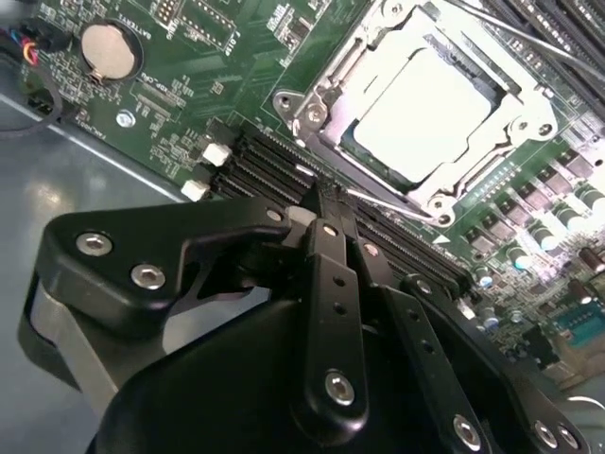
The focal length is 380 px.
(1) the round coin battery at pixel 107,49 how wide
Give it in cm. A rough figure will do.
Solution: It measures about 2 centimetres.
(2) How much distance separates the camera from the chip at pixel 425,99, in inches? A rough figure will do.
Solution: The camera is 6 inches from the chip at pixel 425,99.
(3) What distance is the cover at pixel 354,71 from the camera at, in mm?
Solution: Close to 141 millimetres.
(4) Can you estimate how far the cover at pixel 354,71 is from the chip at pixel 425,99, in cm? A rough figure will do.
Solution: I get 3 centimetres.
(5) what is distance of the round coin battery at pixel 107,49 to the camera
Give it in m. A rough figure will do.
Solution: Somewhere near 0.14 metres.
